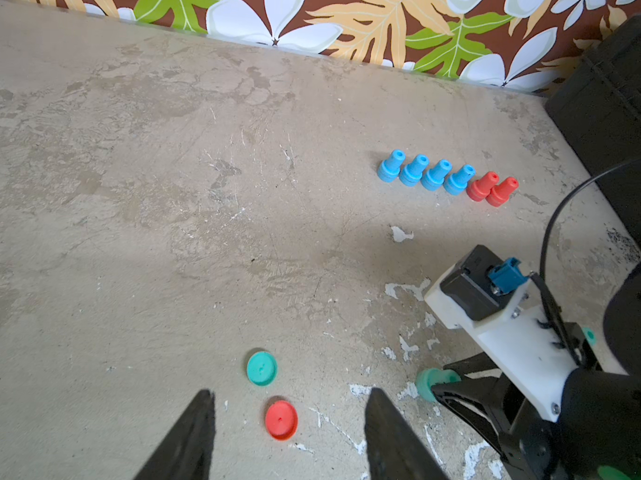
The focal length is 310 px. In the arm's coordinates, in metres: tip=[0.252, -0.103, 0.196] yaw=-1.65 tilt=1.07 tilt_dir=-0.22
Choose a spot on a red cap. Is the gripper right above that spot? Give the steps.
Red cap: pixel (282, 419)
Going straight down, the gripper lands at: (236, 434)
Gap right in the image ≈ 0.036 m
Gap up in the image ≈ 0.010 m
Image right, in the arm's axes = (cos(yaw), sin(yaw)) = (cos(-1.65), sin(-1.65)) = (-0.079, -0.997)
Image up, in the arm's axes = (-sin(yaw), cos(yaw)) = (0.997, -0.079)
Move = gap right * image right + gap up * image up = 0.036 * (-0.079, -0.997) + 0.010 * (0.997, -0.079) = (0.007, -0.037) m
Target = tip + move = (0.252, -0.103) + (0.007, -0.037) = (0.259, -0.140) m
Length of the move = sqrt(0.007^2 + (-0.037)^2) = 0.038 m
Lined up (within 0.02 m)? 0.038 >= 0.02, so no
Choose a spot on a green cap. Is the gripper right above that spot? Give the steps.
Green cap: pixel (261, 367)
Going straight down, the gripper lands at: (236, 434)
Gap right in the image ≈ 0.017 m
Gap up in the image ≈ 0.047 m
Image right, in the arm's axes = (cos(yaw), sin(yaw)) = (cos(-1.65), sin(-1.65)) = (-0.079, -0.997)
Image up, in the arm's axes = (-sin(yaw), cos(yaw)) = (0.997, -0.079)
Move = gap right * image right + gap up * image up = 0.017 * (-0.079, -0.997) + 0.047 * (0.997, -0.079) = (0.046, -0.021) m
Target = tip + move = (0.252, -0.103) + (0.046, -0.021) = (0.298, -0.124) m
Length of the move = sqrt(0.046^2 + (-0.021)^2) = 0.051 m
Lined up (within 0.02 m)? 0.051 >= 0.02, so no
